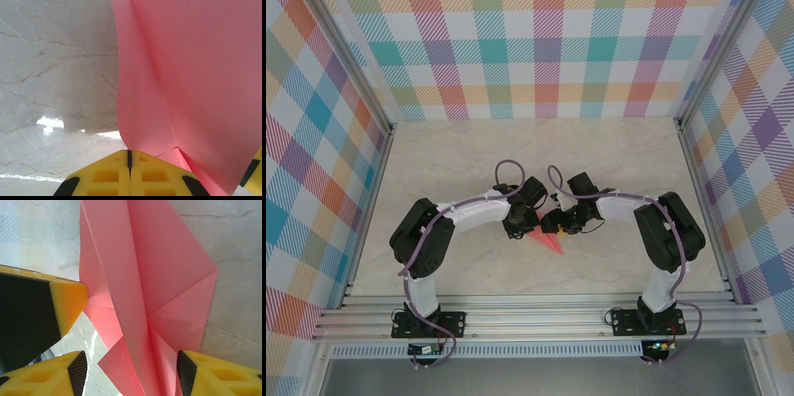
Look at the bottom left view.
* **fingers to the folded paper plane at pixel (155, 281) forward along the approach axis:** 2.9cm
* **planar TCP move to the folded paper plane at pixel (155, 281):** 1.5cm to the right; 3.7cm up
